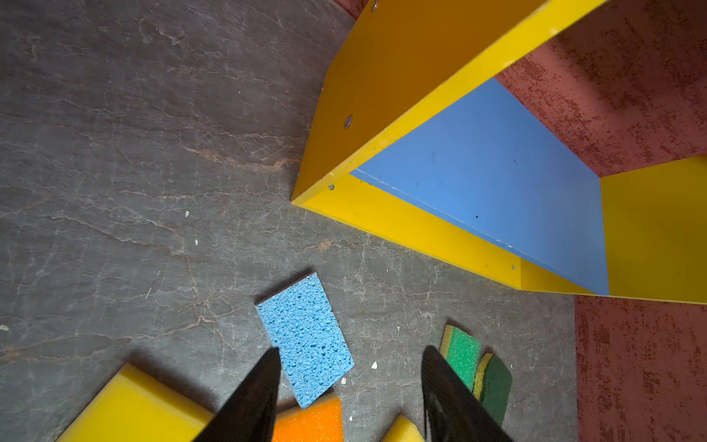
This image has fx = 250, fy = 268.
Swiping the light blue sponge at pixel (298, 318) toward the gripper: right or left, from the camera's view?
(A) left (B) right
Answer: B
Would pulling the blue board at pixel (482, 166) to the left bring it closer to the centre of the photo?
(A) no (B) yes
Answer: B
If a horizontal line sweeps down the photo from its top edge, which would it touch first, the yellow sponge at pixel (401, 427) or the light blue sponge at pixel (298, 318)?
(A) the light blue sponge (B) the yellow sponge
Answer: A
